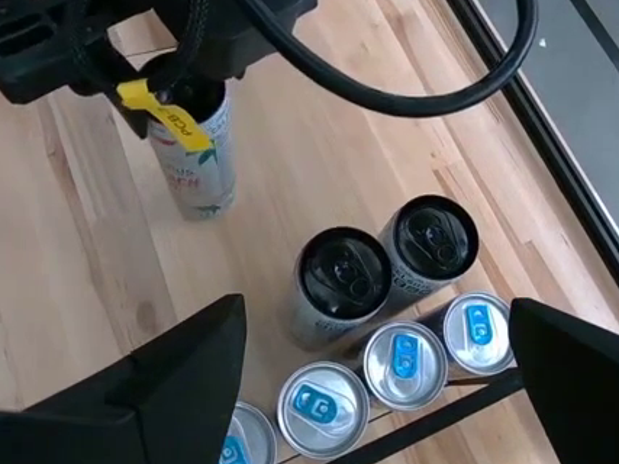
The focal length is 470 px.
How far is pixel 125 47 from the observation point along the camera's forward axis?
0.53 m

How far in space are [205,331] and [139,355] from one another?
0.040ft

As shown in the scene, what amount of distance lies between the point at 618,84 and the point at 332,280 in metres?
2.00

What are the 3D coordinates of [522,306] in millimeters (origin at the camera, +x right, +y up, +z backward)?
(46, -16, -98)

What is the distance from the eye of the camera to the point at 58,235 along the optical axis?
457 mm

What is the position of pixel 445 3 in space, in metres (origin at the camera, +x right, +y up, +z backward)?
(0.181, 0.303, -0.610)

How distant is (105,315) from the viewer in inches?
17.21

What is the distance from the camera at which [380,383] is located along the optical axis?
269 mm

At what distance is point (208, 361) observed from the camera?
3.21 inches

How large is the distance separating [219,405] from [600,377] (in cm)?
6.6

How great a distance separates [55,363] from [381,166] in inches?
14.42

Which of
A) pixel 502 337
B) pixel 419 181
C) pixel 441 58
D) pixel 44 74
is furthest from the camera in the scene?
pixel 441 58

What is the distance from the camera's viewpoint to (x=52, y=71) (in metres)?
0.20

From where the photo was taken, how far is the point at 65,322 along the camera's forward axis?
0.43 metres

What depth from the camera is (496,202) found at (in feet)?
1.70

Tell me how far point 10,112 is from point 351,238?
410 mm

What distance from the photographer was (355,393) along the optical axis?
10.50 inches

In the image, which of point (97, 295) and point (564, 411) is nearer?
point (564, 411)

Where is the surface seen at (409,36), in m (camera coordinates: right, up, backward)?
(0.127, 0.246, -0.584)

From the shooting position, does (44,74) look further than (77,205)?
No

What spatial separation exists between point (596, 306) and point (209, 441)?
0.53 m

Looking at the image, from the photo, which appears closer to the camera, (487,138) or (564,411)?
(564,411)

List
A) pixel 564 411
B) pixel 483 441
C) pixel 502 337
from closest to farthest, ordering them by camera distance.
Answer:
pixel 564 411
pixel 502 337
pixel 483 441
